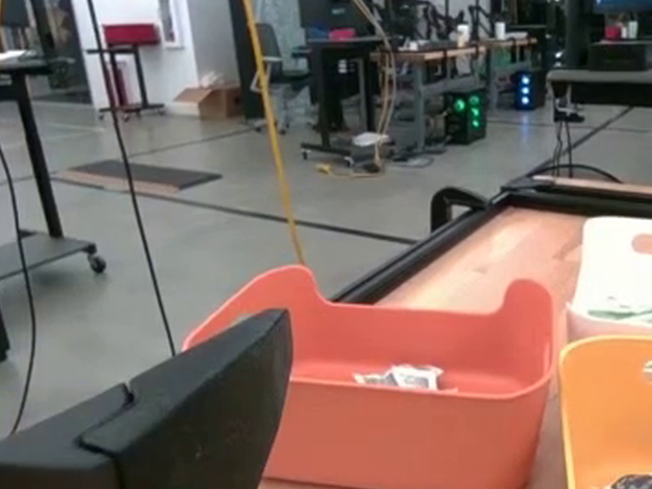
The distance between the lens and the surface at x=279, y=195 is 331.9 centimeters.
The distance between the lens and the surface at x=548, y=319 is 36.0 centimeters.
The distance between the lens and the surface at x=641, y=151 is 346.0 centimeters.
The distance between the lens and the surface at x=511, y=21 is 454.1 centimeters.
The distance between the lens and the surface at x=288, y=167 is 381.8 centimeters.
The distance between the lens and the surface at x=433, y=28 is 404.3 centimeters.
